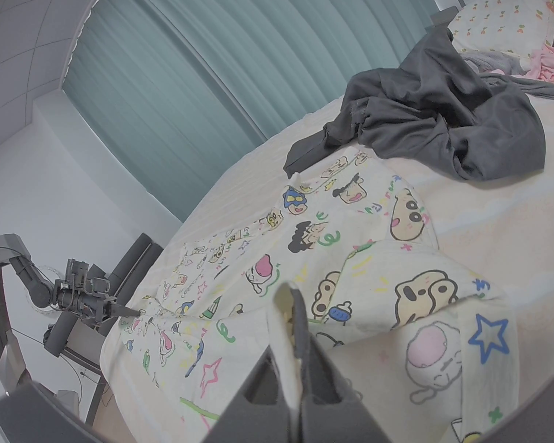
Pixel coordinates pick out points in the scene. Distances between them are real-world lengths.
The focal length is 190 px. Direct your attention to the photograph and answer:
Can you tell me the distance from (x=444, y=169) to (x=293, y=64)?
1.438 meters

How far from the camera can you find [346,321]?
115 millimetres

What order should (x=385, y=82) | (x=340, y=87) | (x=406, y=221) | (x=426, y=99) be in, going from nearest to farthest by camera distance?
(x=406, y=221), (x=426, y=99), (x=385, y=82), (x=340, y=87)

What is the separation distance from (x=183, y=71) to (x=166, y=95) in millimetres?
279

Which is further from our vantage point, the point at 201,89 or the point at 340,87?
the point at 201,89

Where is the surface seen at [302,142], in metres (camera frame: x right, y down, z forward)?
(0.055, -0.176, 0.403)

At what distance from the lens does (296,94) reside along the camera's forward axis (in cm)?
125.5

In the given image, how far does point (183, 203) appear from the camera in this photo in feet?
7.336

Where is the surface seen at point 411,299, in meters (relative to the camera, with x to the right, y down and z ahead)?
(0.079, 0.045, 0.090)

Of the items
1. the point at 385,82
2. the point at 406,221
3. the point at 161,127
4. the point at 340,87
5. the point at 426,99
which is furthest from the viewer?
the point at 161,127

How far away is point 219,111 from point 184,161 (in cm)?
67.6

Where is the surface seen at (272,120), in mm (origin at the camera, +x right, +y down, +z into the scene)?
(-46, -809, 1420)

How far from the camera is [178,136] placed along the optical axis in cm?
165.3

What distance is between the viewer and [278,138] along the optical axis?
39.93 inches

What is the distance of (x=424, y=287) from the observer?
88 millimetres

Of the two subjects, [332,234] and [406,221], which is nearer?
[406,221]

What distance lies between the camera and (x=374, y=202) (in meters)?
0.182

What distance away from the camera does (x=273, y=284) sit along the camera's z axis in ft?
0.634

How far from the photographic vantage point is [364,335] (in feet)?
0.324

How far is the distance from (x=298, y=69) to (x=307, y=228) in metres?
1.424

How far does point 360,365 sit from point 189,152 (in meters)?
2.061

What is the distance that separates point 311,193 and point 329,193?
0.041m
